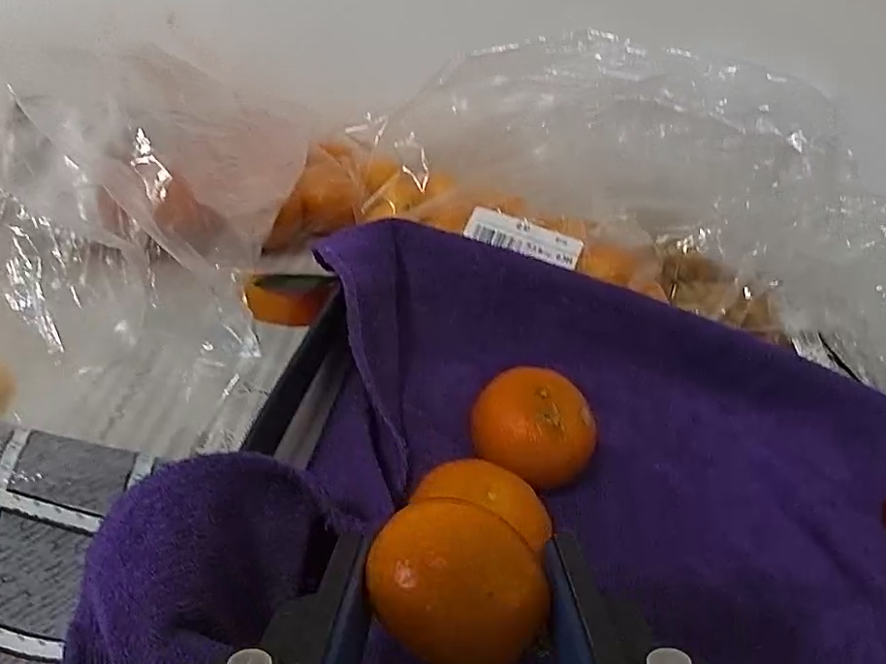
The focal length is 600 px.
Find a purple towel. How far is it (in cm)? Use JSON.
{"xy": [733, 493], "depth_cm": 21.7}
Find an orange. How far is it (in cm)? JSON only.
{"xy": [453, 581], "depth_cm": 9.8}
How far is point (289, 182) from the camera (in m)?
0.228
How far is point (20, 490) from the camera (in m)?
0.135
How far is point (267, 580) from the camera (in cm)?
12.2
